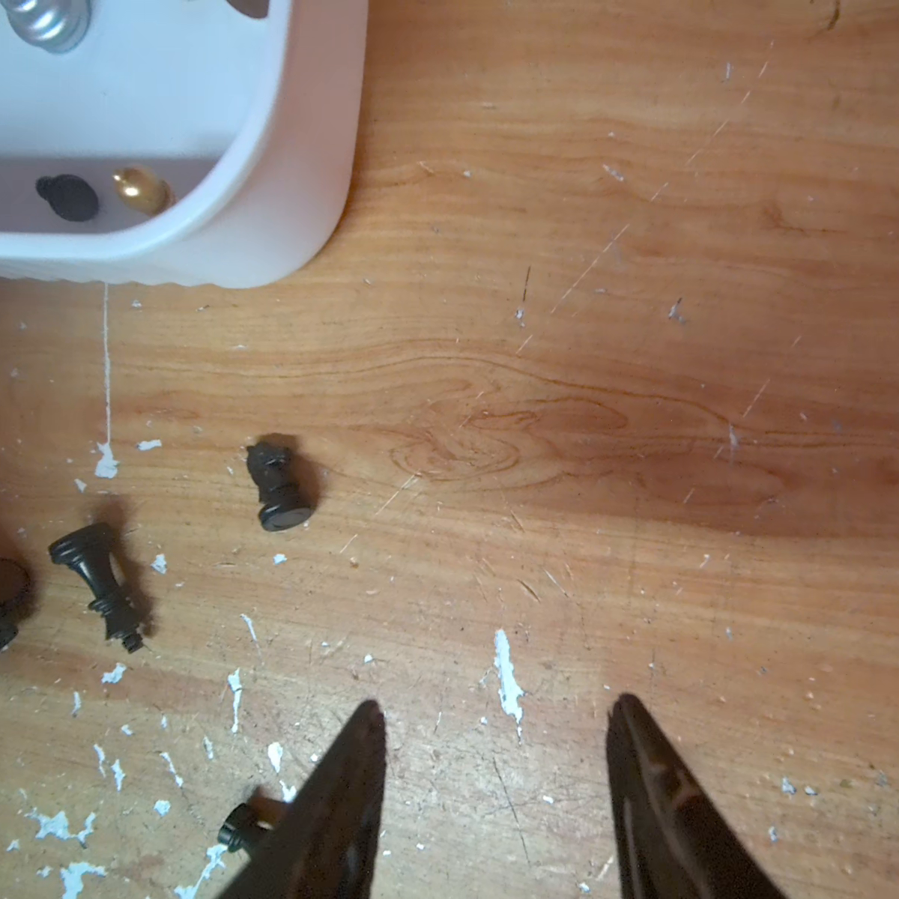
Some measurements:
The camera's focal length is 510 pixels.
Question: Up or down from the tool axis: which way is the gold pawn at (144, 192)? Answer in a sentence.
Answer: In gripper coordinates, the vertical direction toward the gold pawn at (144, 192) is up.

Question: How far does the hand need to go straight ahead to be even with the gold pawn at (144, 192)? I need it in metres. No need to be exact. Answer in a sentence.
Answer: The gripper's remaining advance to be level with the gold pawn at (144, 192) is 0.11 metres.

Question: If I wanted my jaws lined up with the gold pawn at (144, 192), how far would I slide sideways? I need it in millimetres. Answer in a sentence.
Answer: Centering the tool tip on the gold pawn at (144, 192) calls for a sideways translation of 113 millimetres to the left.

